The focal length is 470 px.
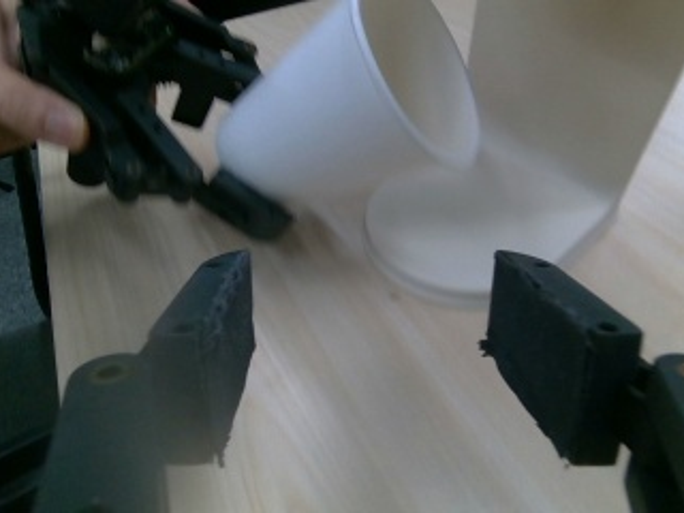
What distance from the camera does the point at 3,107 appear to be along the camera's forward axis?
0.178m

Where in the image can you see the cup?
[328, 118]

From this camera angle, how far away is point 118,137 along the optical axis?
0.619ft

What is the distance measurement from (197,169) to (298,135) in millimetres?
46

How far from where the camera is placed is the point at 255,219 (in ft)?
0.663

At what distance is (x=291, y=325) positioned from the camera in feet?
0.689

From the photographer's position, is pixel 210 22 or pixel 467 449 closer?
pixel 467 449

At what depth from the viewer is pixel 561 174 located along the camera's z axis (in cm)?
25.3

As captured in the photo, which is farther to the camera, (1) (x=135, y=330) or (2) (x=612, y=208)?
(2) (x=612, y=208)

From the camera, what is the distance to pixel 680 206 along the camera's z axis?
0.839 feet

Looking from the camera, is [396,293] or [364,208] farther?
[364,208]

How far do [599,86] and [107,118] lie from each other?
8.66 inches

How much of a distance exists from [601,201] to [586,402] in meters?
0.201

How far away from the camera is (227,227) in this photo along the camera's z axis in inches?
10.15

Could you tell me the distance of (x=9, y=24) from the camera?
19.6 cm

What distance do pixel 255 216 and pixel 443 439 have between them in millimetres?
117

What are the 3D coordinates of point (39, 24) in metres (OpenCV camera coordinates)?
(-0.123, -0.094, 0.184)

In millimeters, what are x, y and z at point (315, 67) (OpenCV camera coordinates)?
(-10, -69, 168)
